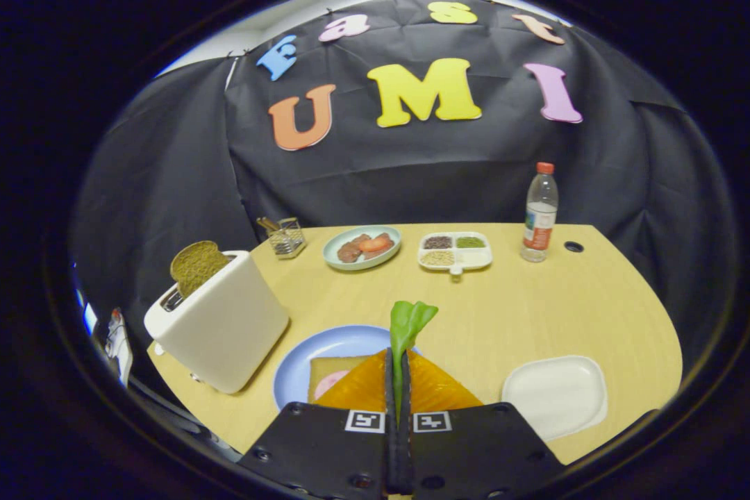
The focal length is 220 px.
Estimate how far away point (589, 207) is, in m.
0.624
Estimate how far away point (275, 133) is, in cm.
68.8
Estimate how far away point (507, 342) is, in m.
0.271
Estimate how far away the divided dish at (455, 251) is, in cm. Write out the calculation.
Physical size ≈ 16.8 cm
Edges: (417, 255), (492, 251)
Size in the image = √((492 - 417)² + (255 - 251)²) = 75 px
Distance from the camera = focal length · physical size / size in the image = 220 · 16.8 / 75 = 49.3 cm
